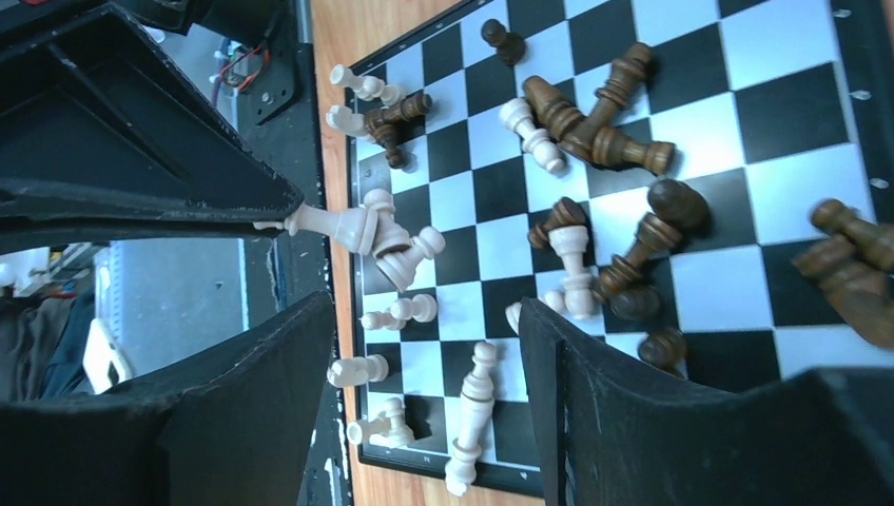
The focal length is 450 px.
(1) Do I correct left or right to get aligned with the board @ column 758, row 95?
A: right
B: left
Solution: A
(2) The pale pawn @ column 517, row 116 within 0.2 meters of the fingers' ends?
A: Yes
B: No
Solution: A
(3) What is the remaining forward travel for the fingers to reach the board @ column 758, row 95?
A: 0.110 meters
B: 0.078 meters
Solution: B
